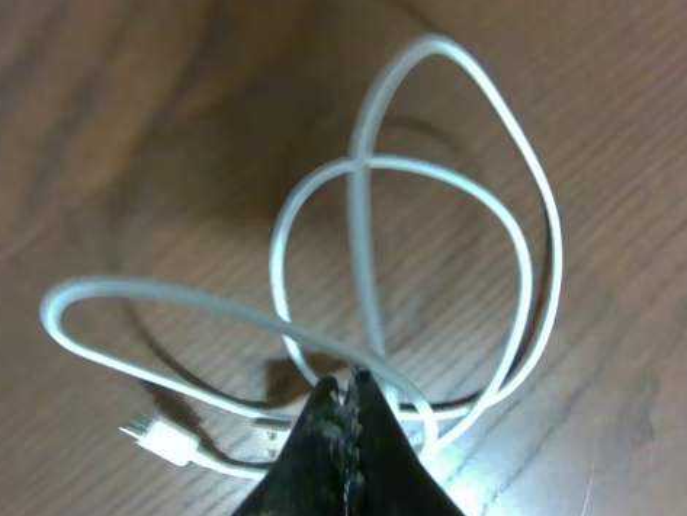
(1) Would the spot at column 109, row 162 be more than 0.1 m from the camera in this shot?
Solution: Yes
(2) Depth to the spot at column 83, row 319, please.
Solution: Estimated at 0.154 m.
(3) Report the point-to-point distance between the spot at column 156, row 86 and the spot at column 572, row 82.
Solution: The distance is about 0.133 m.
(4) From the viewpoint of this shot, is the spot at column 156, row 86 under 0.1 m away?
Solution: No
